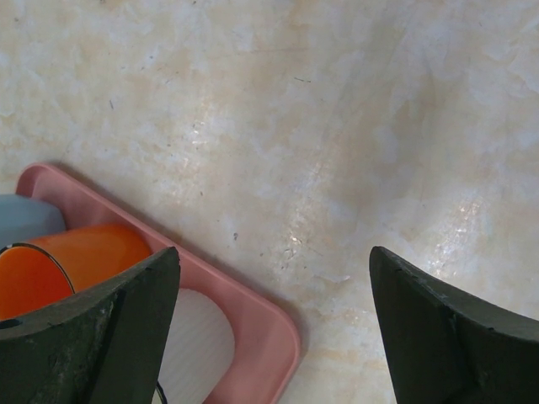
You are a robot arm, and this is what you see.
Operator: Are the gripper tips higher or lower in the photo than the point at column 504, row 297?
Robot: The gripper tips are higher in the photo.
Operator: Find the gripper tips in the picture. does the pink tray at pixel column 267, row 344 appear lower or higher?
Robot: In the picture, the pink tray at pixel column 267, row 344 appears lower than the gripper tips.
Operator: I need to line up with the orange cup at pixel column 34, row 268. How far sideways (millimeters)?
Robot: Something like 186 mm left.
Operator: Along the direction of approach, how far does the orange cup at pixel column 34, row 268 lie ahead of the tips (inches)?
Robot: Roughly 2.4 in ahead of the tips.
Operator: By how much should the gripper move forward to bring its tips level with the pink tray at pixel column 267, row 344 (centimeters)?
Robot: 2.2 cm from the fingertips.
